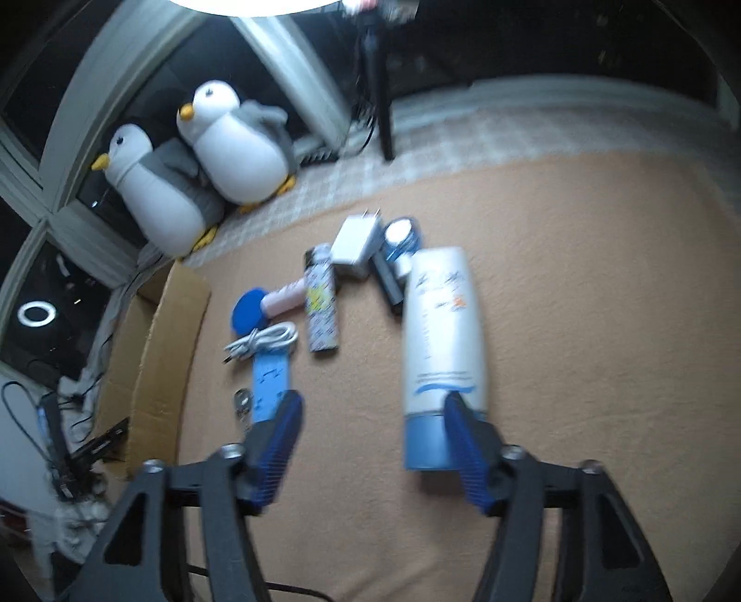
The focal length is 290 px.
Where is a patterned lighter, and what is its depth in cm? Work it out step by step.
Pixel: (322, 306)
Endpoints: (317, 245), (324, 353)
Apparent size = √((324 − 317)² + (353 − 245)²) = 108 px
True size ≈ 8.6 cm
Depth = focal length × true size ÷ apparent size = 290 × 8.6 ÷ 108 = 23.1 cm
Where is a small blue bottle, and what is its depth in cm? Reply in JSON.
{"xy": [403, 239], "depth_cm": 21.2}
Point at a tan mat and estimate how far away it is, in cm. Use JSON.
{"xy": [579, 278], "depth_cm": 15.7}
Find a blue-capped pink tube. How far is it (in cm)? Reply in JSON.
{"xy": [273, 304], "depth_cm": 24.0}
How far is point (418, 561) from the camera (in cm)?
12.4
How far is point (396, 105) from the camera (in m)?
0.34
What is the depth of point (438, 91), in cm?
31.5
